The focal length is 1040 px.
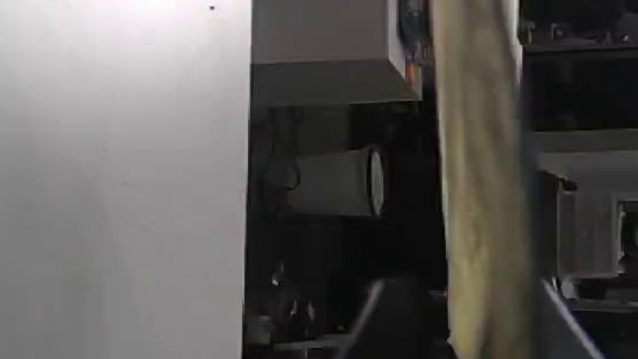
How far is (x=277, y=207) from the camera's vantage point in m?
3.496

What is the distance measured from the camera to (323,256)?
3664 mm

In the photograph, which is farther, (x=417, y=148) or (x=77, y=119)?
(x=417, y=148)

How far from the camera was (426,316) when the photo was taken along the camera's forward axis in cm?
10.7

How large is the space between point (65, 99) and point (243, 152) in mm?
287

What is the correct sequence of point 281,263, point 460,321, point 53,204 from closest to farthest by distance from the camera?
1. point 460,321
2. point 53,204
3. point 281,263

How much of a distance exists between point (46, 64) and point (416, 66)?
2142 millimetres

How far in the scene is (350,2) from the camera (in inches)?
93.79

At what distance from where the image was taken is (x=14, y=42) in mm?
533

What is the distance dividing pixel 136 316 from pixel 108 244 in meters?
0.058

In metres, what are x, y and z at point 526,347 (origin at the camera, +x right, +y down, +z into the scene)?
(0.019, 0.016, 0.097)

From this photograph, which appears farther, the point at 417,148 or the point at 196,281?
the point at 417,148

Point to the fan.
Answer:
[474,132]

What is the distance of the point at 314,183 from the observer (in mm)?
3520

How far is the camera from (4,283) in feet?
1.719

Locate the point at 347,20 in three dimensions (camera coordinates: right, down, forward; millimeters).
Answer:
(65, -365, 2383)

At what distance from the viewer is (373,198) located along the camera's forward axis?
349.5 centimetres

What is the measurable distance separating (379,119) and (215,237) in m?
3.019
